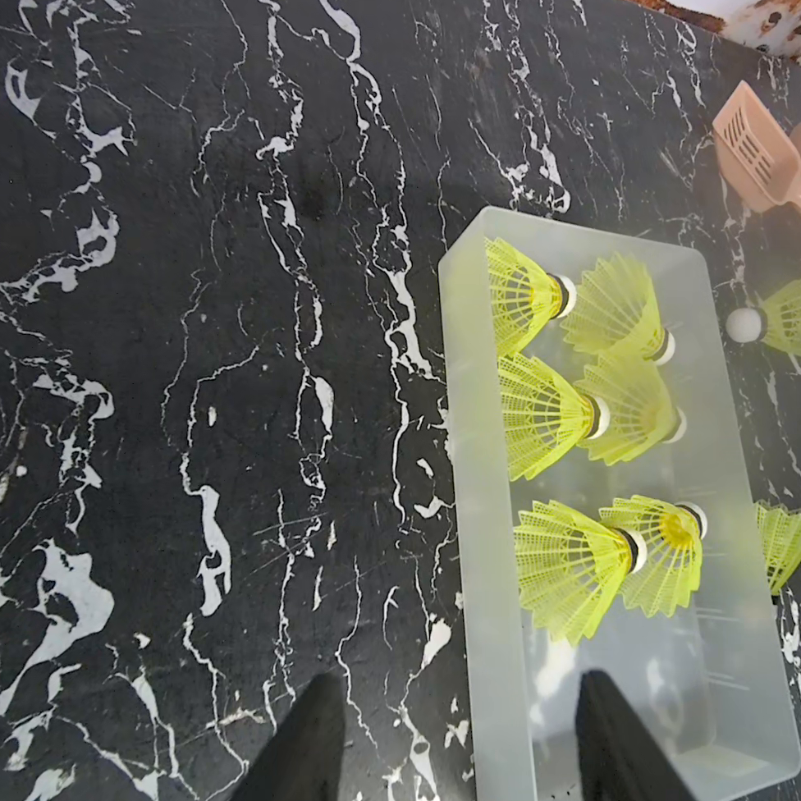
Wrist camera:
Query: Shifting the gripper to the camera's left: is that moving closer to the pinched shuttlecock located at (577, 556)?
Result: No.
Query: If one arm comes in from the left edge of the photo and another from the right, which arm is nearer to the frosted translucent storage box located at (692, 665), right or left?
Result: Right.
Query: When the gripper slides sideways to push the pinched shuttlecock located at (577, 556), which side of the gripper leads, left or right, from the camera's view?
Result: Right.
